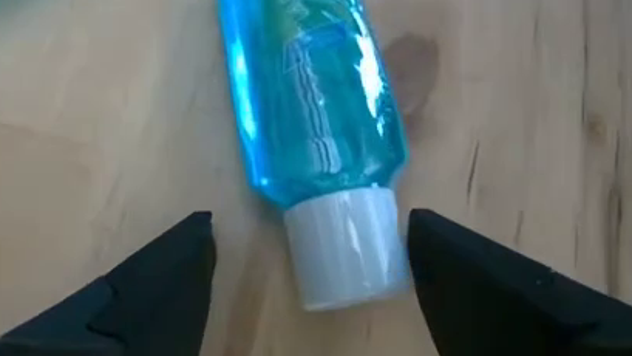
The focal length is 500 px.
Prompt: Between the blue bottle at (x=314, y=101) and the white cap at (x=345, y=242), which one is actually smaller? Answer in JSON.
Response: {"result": "white cap"}

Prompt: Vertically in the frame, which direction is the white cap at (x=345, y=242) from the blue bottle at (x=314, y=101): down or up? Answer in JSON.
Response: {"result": "down"}

